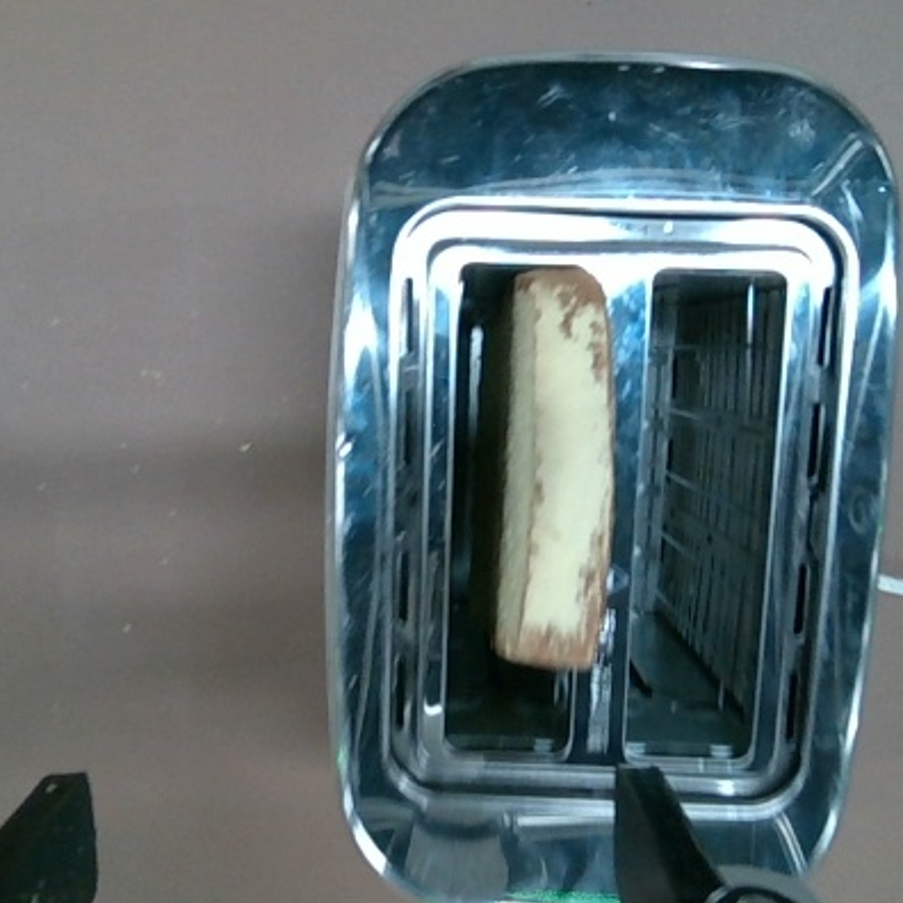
The real-world length of the slice near column 562, row 397 comes to approximately 3.9 inches.
The width across the slice near column 562, row 397 works out to 1.0 inches.
The slice near column 562, row 397 sits 8.0 inches from the camera.
